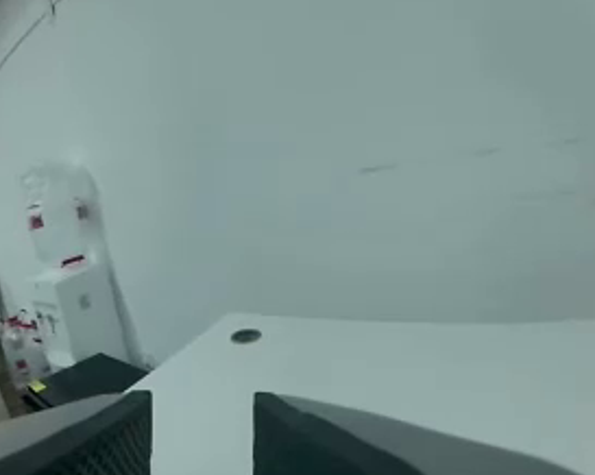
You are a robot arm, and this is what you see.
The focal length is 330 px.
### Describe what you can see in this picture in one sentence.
Two dark gripper fingers reach over a bare white surface with a round dark hole near its corner, beside a pale scuffed wall, with a water dispenser holding a large clear bottle in the background on the left.

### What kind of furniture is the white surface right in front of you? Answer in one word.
Table

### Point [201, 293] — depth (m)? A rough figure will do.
1.13 m

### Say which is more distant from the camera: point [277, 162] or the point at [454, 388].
point [277, 162]

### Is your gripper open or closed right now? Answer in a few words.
It is open.

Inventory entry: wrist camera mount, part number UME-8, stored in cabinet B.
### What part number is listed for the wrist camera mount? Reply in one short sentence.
The part number is UME-8.

